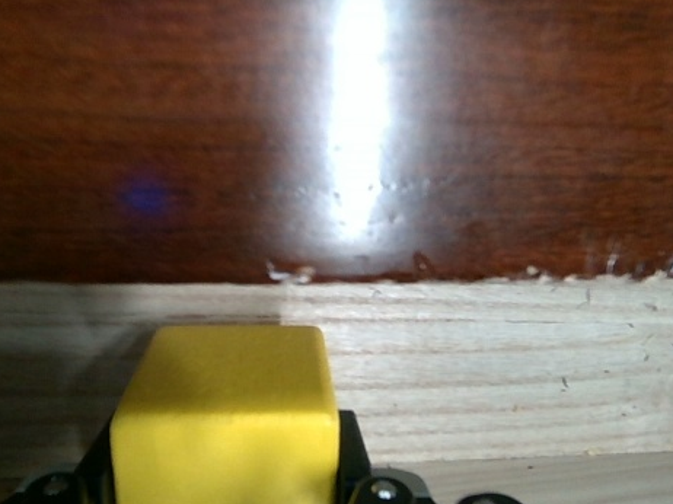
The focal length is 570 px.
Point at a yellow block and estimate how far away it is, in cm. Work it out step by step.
Pixel: (225, 433)
Opposite edges: (112, 454), (337, 454)
Size in the image = 337 - 112 = 225 px
True size ≈ 4.9 cm
Distance = focal length × true size / size in the image = 570 × 4.9 / 225 = 12.4 cm
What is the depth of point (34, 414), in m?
0.183
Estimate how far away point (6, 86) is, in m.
0.086
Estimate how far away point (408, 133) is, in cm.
9.7
